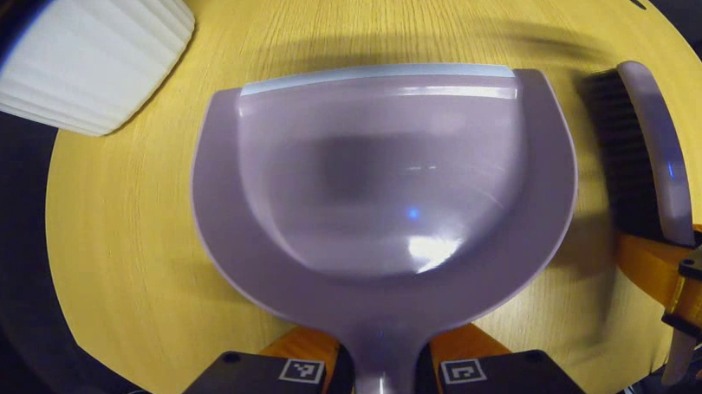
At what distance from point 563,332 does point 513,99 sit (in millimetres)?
174

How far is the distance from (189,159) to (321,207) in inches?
4.37

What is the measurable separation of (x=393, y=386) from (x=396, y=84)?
0.163m

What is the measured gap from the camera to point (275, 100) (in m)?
0.150

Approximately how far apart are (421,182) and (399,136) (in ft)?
0.100

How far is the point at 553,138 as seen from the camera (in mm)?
114

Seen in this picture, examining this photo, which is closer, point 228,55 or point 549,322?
point 549,322

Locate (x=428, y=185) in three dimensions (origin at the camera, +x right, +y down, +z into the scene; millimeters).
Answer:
(41, -7, 141)

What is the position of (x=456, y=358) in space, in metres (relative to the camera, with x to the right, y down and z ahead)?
(0.036, 0.066, 0.079)

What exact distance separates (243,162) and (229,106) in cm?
4.1

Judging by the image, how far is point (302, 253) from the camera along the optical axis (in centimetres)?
14.5

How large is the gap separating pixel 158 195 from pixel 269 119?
11.4 cm

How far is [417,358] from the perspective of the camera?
89mm

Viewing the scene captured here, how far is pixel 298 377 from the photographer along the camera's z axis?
0.068 meters

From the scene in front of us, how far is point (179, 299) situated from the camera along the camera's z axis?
0.546ft

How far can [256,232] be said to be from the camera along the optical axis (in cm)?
14.5

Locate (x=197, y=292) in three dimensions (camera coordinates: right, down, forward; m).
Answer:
(-0.111, 0.075, 0.164)

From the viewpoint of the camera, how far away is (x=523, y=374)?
55mm

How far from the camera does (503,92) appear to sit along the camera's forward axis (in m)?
0.131
